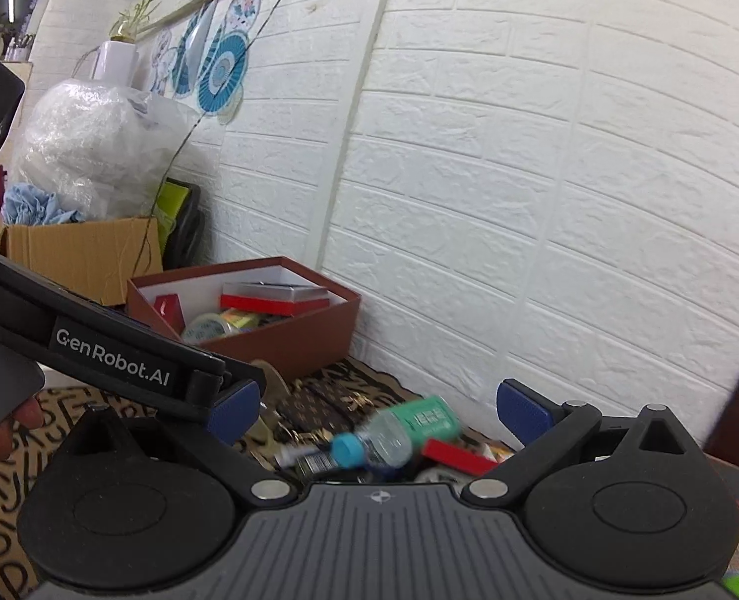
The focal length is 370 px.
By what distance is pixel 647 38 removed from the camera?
264 millimetres

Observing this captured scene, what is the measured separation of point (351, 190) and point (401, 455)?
0.390 meters

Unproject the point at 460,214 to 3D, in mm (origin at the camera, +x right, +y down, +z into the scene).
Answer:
(117, -111, 460)

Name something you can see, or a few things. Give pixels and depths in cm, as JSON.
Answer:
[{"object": "bottle", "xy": [395, 430], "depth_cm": 33.8}]

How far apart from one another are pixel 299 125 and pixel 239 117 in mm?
205

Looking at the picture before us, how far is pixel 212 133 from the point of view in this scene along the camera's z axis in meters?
0.765

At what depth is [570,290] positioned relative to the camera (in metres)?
0.393

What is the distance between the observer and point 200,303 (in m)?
0.515

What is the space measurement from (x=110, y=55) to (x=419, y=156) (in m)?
1.240

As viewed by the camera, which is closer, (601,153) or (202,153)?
(601,153)

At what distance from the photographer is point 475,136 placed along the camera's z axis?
42.9cm

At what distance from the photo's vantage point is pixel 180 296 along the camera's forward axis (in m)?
0.480

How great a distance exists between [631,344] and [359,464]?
0.333m

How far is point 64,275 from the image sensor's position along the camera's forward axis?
487mm

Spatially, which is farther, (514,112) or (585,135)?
(514,112)

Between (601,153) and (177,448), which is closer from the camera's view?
(177,448)

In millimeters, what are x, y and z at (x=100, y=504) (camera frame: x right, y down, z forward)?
(-45, 34, 43)

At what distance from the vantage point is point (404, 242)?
0.515m
